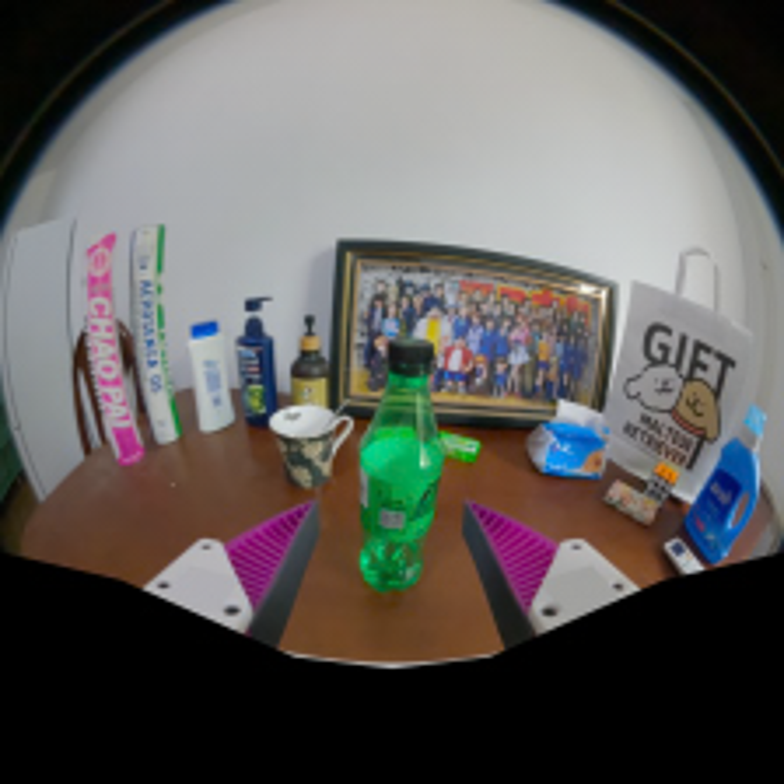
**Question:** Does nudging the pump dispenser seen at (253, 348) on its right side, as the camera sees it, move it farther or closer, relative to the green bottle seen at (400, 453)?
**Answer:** Farther

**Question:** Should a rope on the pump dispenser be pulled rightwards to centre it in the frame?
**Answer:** Yes

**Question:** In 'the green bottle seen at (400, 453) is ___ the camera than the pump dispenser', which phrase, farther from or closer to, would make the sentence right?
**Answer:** Closer to

